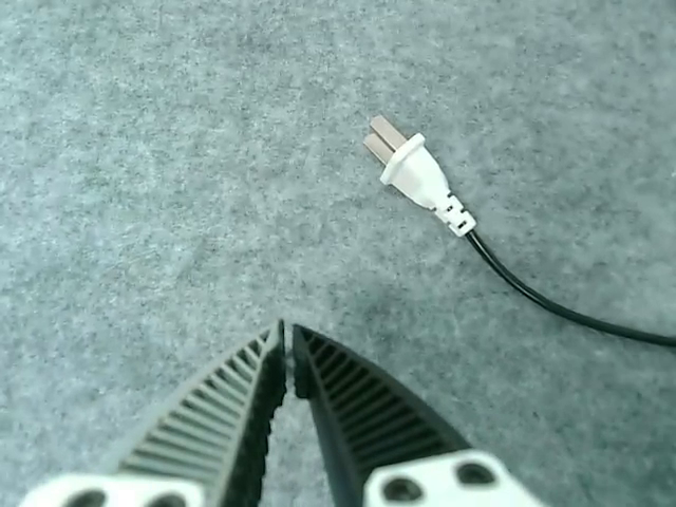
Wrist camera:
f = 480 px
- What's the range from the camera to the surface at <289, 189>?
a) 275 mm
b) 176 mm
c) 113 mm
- b) 176 mm
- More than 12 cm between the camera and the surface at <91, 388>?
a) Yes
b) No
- a) Yes
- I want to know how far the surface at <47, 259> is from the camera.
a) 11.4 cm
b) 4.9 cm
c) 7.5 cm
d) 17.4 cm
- d) 17.4 cm
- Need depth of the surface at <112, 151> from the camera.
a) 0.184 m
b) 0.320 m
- a) 0.184 m
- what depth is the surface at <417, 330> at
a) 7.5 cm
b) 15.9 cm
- b) 15.9 cm
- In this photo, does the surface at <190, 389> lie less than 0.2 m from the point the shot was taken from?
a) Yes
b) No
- a) Yes
